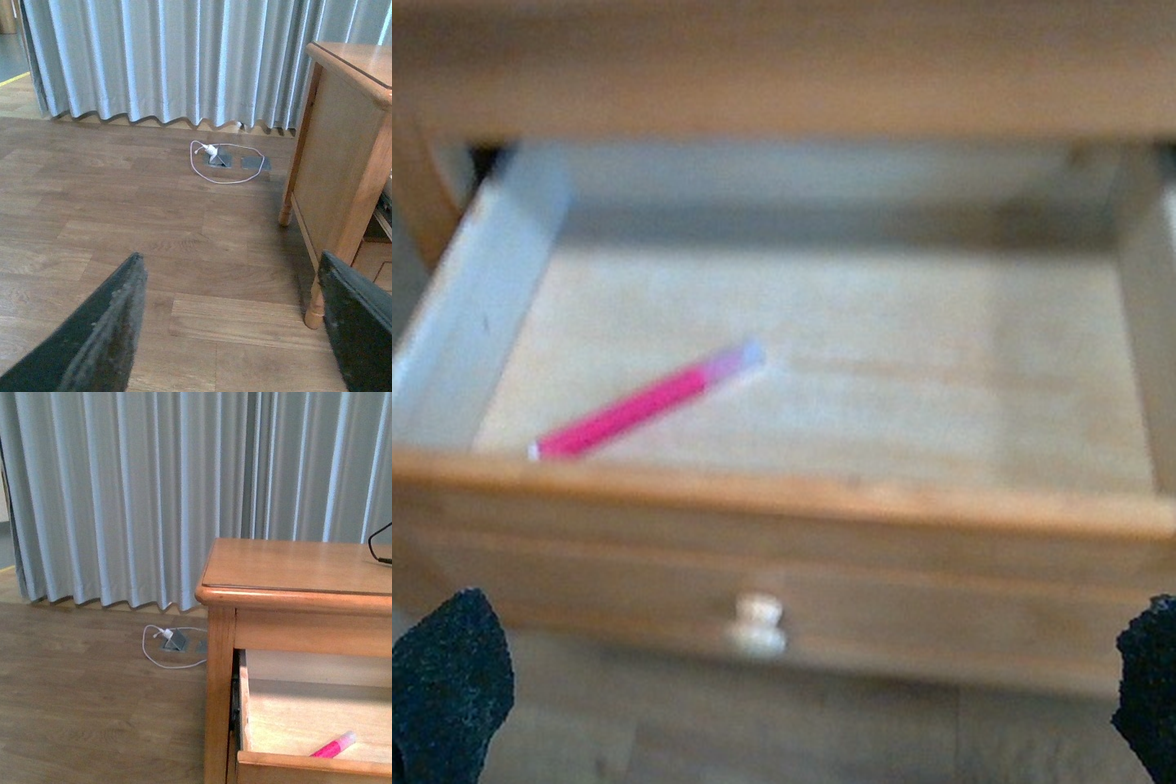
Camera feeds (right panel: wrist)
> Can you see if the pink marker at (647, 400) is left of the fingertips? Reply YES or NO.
YES
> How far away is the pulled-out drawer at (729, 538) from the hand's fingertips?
I'd put it at 17.1cm.
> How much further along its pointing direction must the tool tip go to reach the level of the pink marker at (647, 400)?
29.2cm or so.
